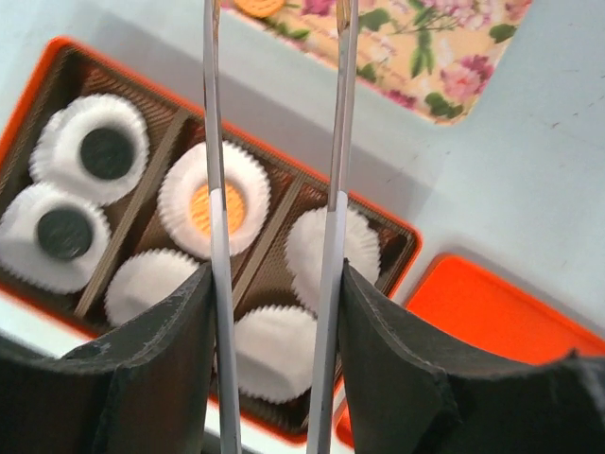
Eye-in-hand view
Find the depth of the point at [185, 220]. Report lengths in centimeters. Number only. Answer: 34.8
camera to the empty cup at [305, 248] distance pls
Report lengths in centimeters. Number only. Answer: 35.0
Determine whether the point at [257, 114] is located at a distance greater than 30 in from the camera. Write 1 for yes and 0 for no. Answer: 0
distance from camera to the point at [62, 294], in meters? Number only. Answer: 0.334
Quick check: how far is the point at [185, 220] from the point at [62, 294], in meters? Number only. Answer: 0.121
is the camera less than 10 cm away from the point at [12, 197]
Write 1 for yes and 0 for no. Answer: 0
